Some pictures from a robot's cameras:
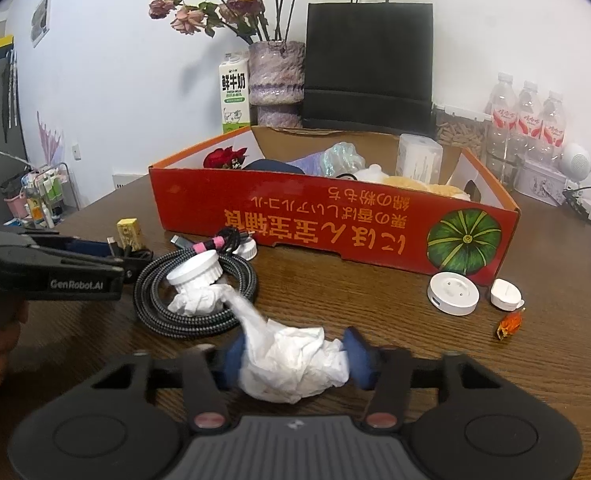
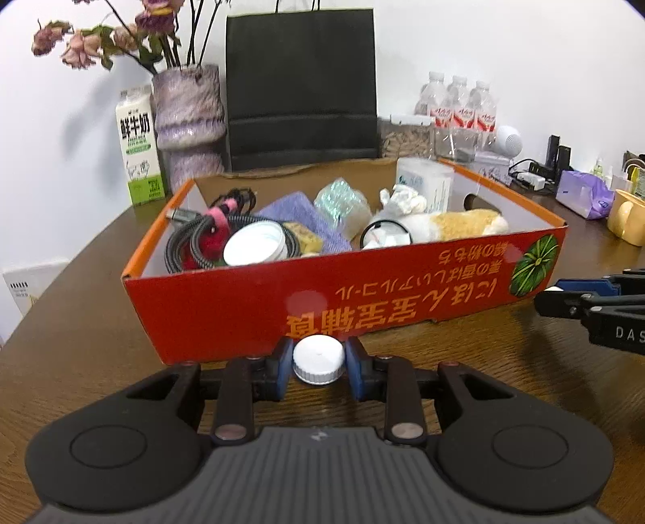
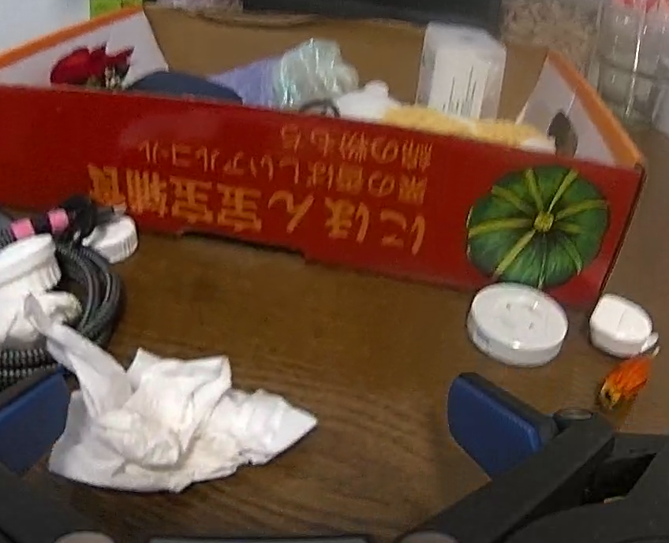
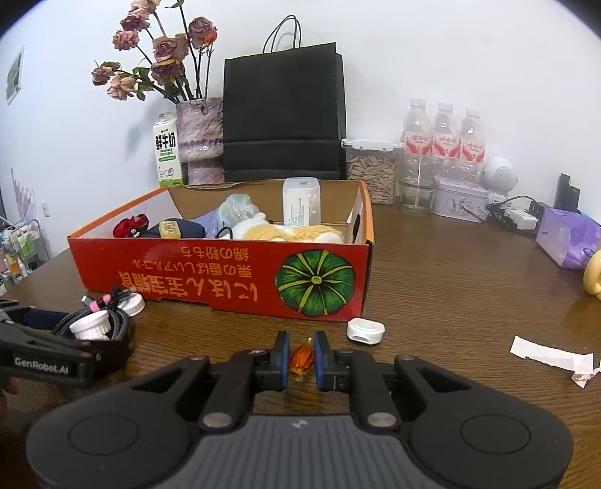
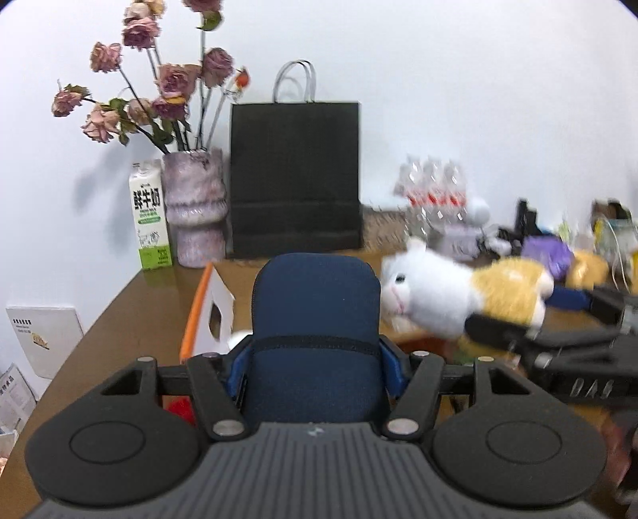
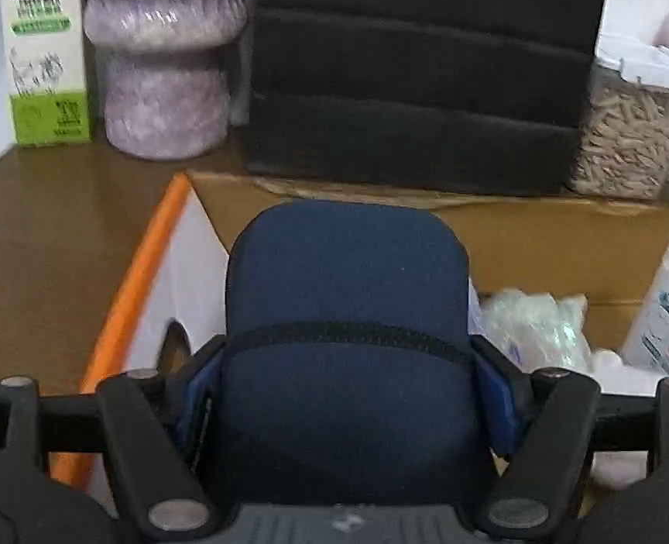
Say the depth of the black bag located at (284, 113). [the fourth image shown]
Its depth is about 0.49 m.

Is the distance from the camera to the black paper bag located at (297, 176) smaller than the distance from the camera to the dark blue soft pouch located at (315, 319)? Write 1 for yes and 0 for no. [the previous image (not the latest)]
0

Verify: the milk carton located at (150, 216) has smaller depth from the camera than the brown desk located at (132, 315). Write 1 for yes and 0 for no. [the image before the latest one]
0

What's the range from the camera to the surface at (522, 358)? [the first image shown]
The depth is 0.14 m.

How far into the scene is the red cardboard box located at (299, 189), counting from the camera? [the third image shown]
About 0.24 m.

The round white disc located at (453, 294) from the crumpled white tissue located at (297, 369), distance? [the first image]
Just about 0.13 m.

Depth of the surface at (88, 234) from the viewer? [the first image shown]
It's 0.31 m away.

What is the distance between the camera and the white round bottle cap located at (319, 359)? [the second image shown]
I'd estimate 0.14 m.

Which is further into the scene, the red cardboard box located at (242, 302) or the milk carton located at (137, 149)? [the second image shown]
The milk carton, by depth.

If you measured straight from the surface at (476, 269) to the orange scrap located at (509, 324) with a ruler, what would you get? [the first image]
The distance is about 0.06 m.

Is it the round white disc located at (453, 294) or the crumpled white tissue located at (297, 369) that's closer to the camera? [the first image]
That's the crumpled white tissue.

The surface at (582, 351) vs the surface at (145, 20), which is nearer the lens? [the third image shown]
I'd say the surface at (582, 351).

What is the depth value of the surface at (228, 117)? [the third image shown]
0.22 m from the camera.

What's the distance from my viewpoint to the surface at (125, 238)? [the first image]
It's 0.25 m away.

